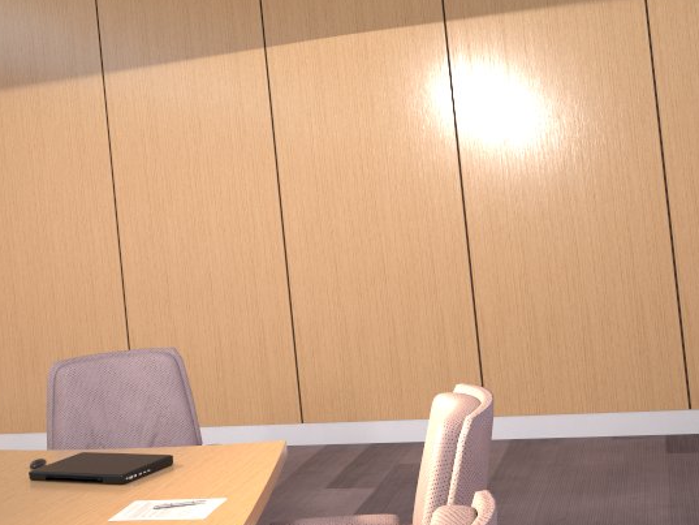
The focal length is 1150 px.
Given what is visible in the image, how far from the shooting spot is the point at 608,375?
21.3 ft

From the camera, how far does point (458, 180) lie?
6.61m

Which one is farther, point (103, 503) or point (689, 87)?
point (689, 87)

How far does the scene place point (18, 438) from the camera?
745 cm

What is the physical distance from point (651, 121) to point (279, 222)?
7.15 feet

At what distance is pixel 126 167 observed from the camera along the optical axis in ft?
23.4

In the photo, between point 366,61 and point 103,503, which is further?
point 366,61

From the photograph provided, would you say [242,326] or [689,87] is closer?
[689,87]

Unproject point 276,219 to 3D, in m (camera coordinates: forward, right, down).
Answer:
(6.90, -0.44, -0.26)

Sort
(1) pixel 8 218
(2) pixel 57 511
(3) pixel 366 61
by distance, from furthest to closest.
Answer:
1. (1) pixel 8 218
2. (3) pixel 366 61
3. (2) pixel 57 511

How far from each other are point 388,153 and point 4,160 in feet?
8.34

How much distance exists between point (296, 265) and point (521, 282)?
1.31 metres

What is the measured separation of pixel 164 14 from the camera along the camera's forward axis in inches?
275

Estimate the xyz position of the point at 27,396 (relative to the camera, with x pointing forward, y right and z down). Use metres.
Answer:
(7.40, -2.08, 0.87)

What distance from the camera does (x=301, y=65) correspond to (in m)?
6.79

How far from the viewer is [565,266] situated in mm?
6506

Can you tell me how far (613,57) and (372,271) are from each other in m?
1.80

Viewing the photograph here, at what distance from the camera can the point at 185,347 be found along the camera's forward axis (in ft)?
23.3

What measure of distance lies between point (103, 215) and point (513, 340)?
8.62 feet

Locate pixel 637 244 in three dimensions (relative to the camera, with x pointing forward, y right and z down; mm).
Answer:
(6404, 1549, -105)

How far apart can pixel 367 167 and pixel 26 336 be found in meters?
2.51

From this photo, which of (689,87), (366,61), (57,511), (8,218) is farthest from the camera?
(8,218)

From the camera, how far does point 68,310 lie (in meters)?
7.29
